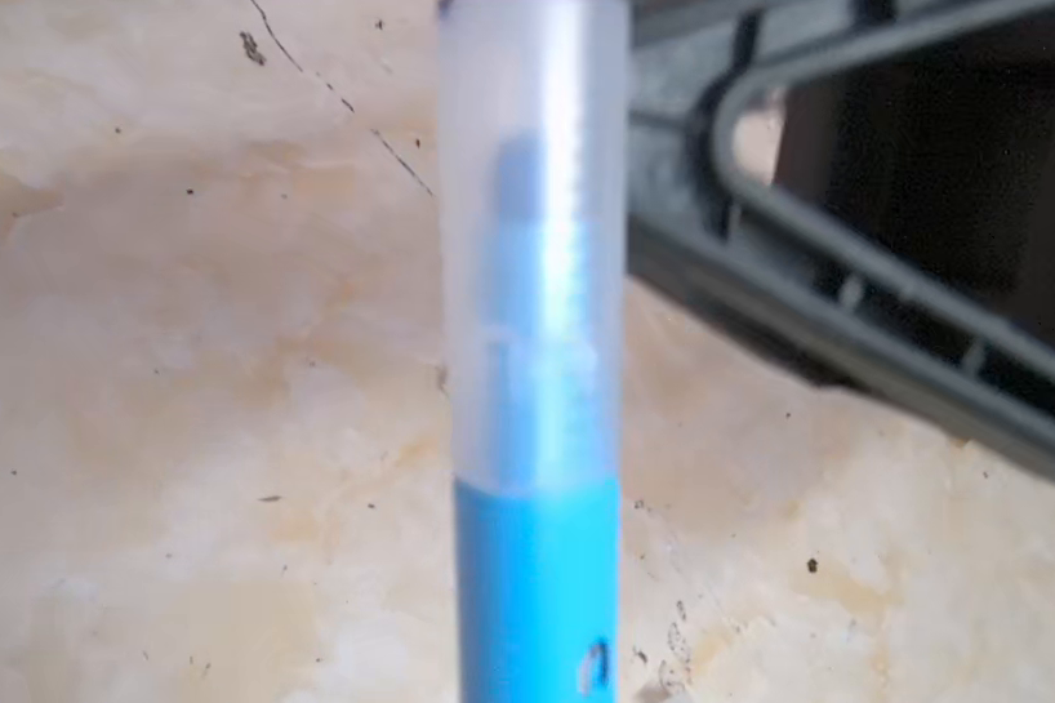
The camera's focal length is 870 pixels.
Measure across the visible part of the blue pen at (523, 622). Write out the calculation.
True size ≈ 1.3 cm
Opposite edges: (460, 622), (616, 624)
Size in the image = sqrt((616 - 460)^2 + (624 - 622)^2) = 156 px
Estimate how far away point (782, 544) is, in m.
0.387
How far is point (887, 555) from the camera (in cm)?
41.4
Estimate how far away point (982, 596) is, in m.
0.429
